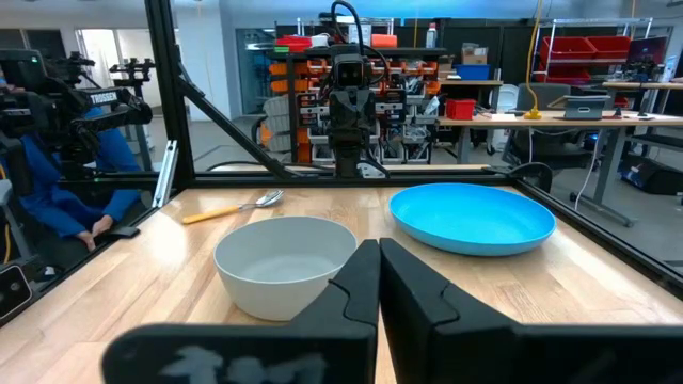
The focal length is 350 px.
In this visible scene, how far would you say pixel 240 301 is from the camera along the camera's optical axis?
0.342m

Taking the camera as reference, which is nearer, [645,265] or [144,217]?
[645,265]

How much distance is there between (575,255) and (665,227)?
9.222 feet

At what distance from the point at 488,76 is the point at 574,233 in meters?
4.024

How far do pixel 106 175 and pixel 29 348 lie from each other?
548mm

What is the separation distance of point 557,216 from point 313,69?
6.397ft

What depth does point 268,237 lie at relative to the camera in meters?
0.444

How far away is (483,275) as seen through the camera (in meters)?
0.424

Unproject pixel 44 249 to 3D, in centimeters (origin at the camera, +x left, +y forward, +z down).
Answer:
(113.5, 129.8, 20.8)

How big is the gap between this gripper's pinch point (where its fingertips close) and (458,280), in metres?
0.344

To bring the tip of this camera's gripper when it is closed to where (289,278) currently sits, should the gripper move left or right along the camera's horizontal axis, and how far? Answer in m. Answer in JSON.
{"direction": "left", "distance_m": 0.075}

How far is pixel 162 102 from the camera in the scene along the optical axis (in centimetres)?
68.7

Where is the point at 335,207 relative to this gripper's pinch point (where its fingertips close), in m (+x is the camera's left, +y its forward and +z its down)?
(0.023, 0.530, 0.006)

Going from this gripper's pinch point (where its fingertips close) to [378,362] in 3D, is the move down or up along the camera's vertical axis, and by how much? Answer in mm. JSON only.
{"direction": "down", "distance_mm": 127}

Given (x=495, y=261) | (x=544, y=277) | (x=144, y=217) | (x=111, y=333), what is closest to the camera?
(x=111, y=333)

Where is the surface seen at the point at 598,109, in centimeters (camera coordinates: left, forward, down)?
(-171.5, 229.0, -57.2)

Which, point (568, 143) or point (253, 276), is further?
point (568, 143)

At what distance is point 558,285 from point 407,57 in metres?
2.076

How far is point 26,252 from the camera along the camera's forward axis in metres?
1.331

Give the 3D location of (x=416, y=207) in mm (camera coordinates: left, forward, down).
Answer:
(-134, 622, 23)

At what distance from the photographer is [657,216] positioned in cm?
263.7

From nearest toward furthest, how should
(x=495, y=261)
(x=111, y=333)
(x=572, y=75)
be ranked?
(x=111, y=333)
(x=495, y=261)
(x=572, y=75)

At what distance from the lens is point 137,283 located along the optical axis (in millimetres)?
415

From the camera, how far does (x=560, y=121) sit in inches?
90.03

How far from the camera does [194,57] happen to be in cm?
474.1

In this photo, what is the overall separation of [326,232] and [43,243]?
1.427m

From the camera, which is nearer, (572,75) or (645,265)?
(645,265)
